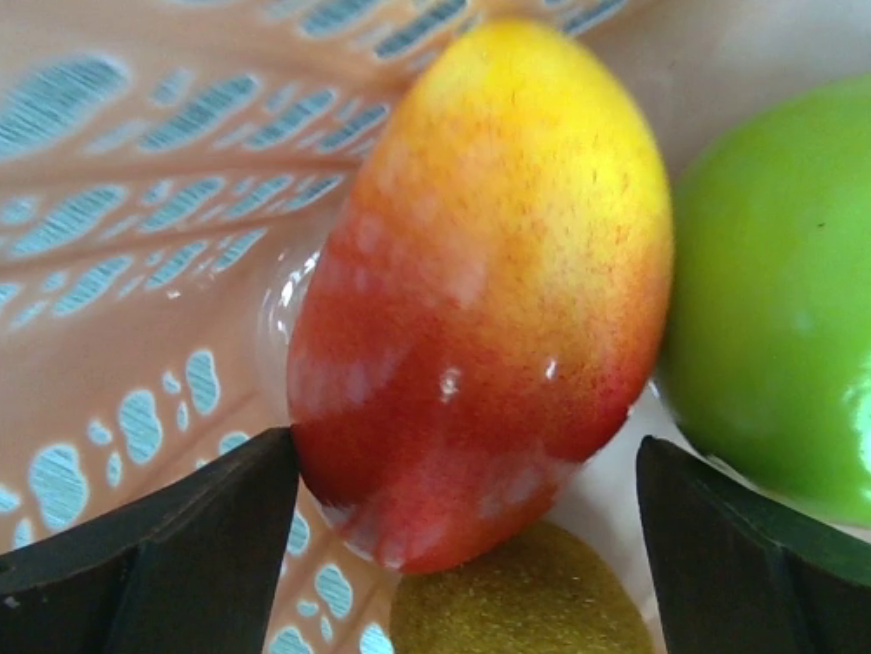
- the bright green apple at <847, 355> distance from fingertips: 3.1 inches
